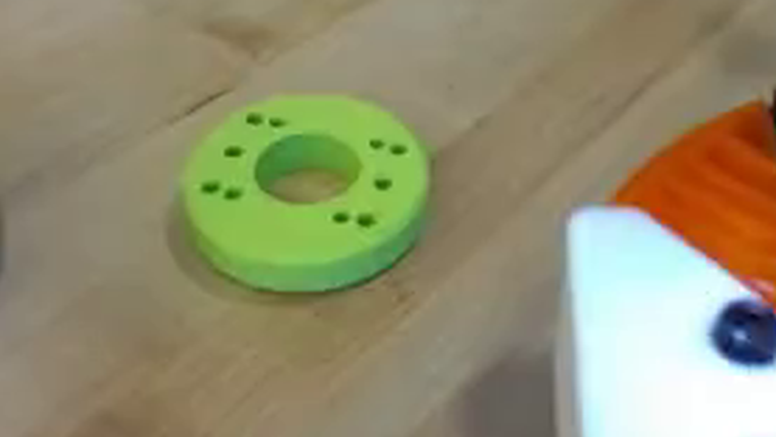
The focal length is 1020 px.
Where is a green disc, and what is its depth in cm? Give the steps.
Location: (287, 242)
Endpoints: (180, 193), (427, 193)
Apparent span = 427 - 180 = 247 px
Physical span ≈ 8.6 cm
Distance = focal length · physical span / apparent span = 1020 · 8.6 / 247 = 35.5 cm
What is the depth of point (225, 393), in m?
0.320
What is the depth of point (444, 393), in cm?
32.6
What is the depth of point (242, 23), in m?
0.470
